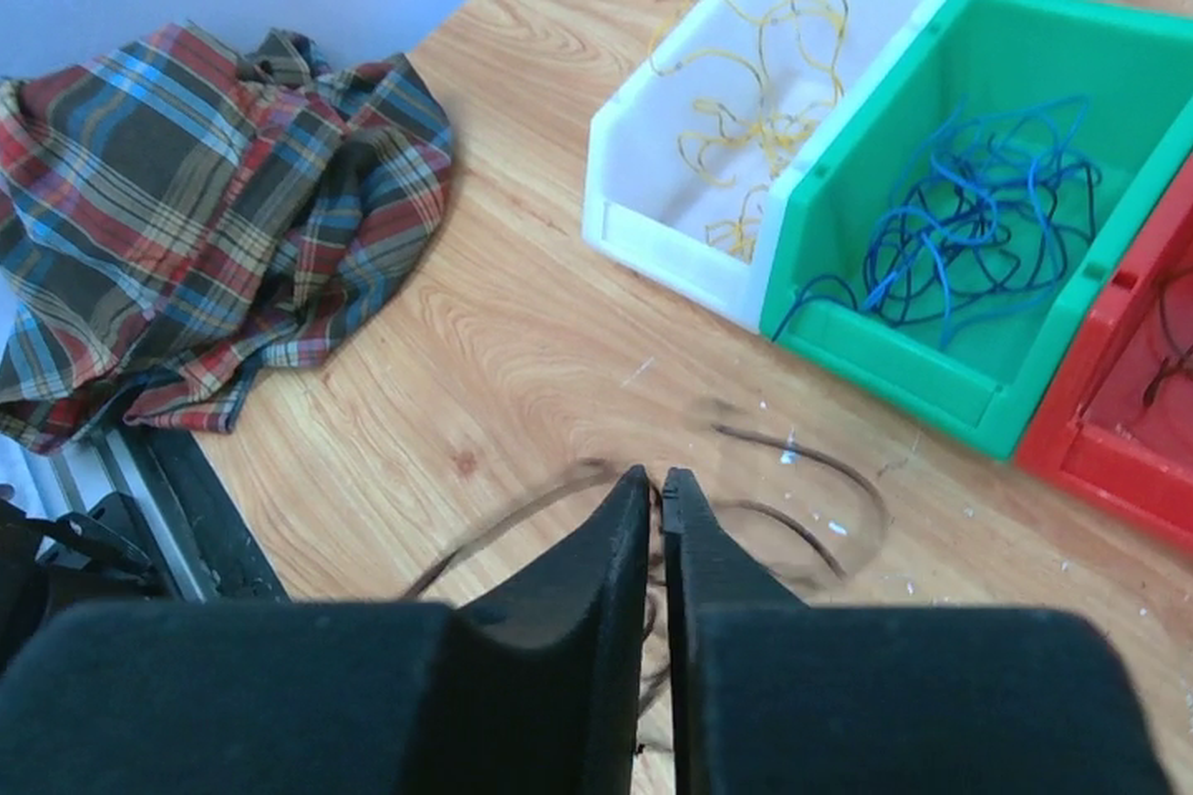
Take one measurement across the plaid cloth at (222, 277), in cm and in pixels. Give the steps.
Real size ≈ 22.8 cm
Endpoints: (222, 45), (222, 431)
Size in the image = 431 - 45 = 386 px
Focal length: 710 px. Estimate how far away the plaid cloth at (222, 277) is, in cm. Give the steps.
Distance from the camera = focal length × real size / size in the image = 710 × 22.8 / 386 = 41.9 cm
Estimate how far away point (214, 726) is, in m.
0.03
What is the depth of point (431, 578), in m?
0.36
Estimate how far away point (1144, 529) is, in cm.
24.7
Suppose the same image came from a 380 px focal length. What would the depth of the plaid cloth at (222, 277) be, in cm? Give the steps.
Distance from the camera = focal length × real size / size in the image = 380 × 22.8 / 386 = 22.4 cm
